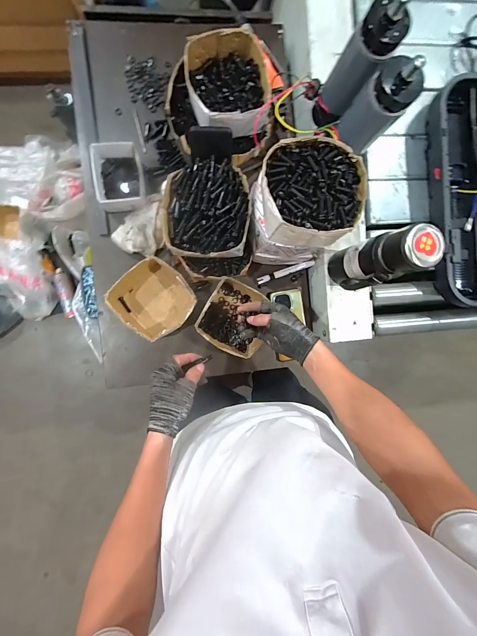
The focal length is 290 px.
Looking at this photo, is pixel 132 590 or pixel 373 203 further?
pixel 373 203

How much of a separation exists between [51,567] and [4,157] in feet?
5.568

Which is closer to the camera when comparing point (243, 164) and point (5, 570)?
point (243, 164)

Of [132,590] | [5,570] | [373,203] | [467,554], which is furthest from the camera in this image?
[5,570]

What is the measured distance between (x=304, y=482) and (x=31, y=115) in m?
1.884

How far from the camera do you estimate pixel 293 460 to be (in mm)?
334

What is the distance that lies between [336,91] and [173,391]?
611 mm

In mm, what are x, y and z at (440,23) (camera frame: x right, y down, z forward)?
(451, -657, 649)

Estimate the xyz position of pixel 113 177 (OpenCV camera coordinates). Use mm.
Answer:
(-269, -302, 627)

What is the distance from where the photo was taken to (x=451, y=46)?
25.52 inches

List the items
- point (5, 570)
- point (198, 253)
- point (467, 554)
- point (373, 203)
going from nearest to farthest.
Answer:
point (467, 554) < point (198, 253) < point (373, 203) < point (5, 570)

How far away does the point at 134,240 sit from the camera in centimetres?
61.8

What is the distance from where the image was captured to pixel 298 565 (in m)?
0.227

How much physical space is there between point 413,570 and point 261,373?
0.969 meters

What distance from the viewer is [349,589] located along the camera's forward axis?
0.210 m

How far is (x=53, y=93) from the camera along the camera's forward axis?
2.038 ft

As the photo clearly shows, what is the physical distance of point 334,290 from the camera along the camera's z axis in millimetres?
639

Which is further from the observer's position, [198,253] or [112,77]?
[112,77]

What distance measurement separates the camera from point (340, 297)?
0.646 m

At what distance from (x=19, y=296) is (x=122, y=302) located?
77.3 centimetres

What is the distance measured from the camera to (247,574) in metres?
0.223

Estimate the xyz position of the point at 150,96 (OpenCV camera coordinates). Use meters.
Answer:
(-0.197, -0.495, 0.650)

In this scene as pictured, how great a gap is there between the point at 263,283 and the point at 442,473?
18.46 inches
